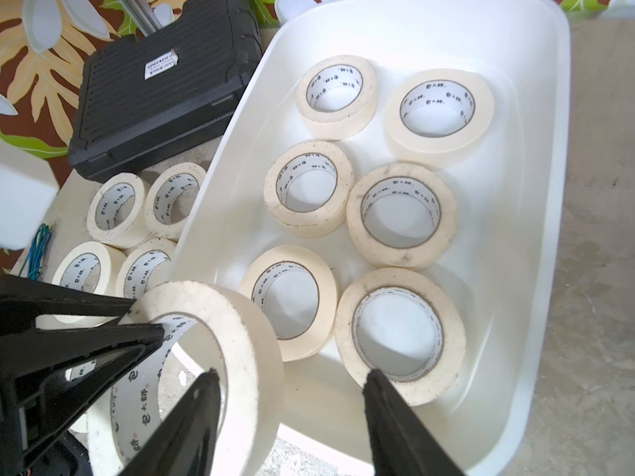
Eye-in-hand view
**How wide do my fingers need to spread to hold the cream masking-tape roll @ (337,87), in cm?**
Close to 10.7 cm.

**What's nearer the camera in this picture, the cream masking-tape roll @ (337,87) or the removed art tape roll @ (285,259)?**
The removed art tape roll, it seems.

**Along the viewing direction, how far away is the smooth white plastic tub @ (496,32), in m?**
I'd estimate 0.320 m.

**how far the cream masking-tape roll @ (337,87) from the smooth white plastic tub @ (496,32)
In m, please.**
About 0.200 m apart.

